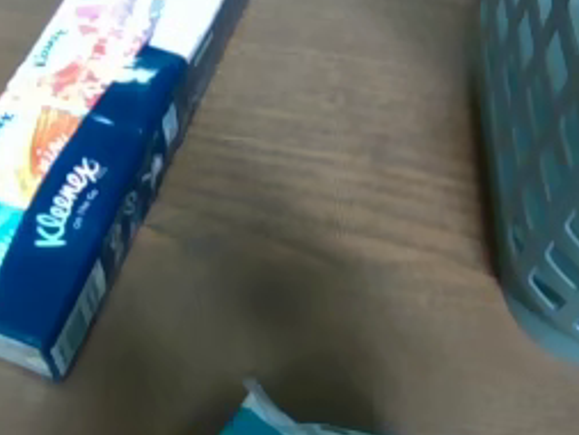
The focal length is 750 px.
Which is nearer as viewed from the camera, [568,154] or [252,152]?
[568,154]

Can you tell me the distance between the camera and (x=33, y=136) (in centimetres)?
31.4

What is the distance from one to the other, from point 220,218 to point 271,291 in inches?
1.81

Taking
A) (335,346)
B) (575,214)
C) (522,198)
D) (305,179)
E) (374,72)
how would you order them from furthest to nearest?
(374,72) → (305,179) → (335,346) → (522,198) → (575,214)

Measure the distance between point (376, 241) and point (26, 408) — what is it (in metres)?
0.184

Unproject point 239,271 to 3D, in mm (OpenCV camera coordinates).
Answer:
(-25, 26, 357)

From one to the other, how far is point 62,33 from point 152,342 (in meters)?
0.153

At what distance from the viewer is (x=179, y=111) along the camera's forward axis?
14.38 inches

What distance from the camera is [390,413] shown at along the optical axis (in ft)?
1.090

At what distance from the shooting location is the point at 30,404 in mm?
309

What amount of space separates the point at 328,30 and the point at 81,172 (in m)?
0.201

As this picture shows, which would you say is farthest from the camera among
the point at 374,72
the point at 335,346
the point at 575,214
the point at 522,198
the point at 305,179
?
the point at 374,72

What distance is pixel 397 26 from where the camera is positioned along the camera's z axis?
458 millimetres

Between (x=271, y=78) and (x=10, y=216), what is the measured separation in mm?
183

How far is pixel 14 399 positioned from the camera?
30.9 cm

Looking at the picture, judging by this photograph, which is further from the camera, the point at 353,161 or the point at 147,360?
the point at 353,161

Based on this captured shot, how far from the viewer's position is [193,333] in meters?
0.337

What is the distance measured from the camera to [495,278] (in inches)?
14.79

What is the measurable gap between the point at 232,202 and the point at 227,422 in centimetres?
11.6

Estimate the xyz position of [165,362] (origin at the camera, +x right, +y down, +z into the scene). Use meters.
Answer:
(-0.056, 0.065, 0.328)

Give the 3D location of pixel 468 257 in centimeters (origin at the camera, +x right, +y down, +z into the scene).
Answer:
(8.6, 2.0, 37.9)

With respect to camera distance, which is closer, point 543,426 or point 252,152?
point 543,426

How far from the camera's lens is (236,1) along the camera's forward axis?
1.351 feet
